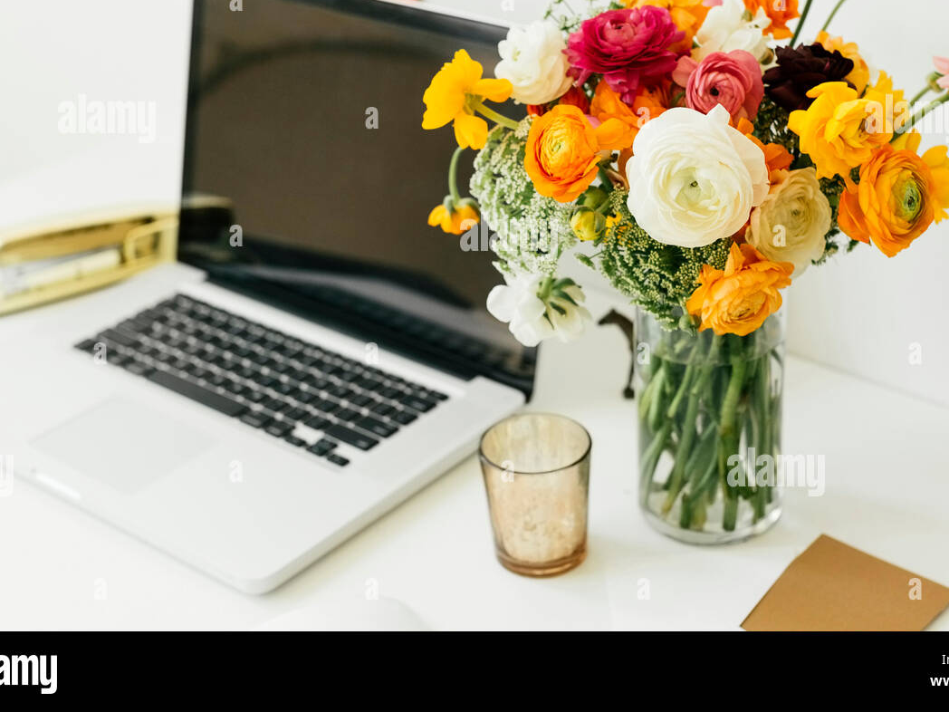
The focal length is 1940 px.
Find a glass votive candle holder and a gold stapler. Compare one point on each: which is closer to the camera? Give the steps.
Glass votive candle holder: at (537, 492), depth ≈ 102.3 cm
Gold stapler: at (74, 254), depth ≈ 133.6 cm
Comparison: 102.3 < 133.6
Closer to the camera: glass votive candle holder
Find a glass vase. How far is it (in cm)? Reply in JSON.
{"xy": [709, 429], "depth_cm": 103.6}
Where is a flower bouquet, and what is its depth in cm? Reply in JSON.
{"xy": [696, 194], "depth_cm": 89.5}
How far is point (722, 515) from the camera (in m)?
1.06
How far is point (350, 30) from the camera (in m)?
1.20
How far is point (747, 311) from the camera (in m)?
0.92
